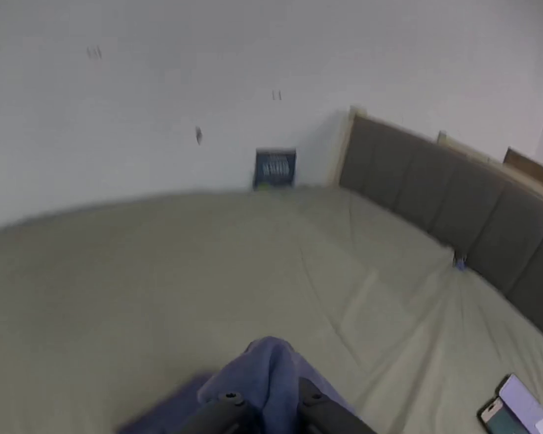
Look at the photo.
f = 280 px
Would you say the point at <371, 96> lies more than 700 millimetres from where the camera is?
Yes.
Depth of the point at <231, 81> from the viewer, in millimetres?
872 millimetres.
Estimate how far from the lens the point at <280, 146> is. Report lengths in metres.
I'd say 1.075 metres.
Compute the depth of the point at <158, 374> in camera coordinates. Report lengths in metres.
The depth is 0.322 metres.
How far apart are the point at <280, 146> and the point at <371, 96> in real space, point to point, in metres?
My estimate is 0.507 metres.
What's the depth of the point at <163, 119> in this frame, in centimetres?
Its depth is about 82.3 centimetres.
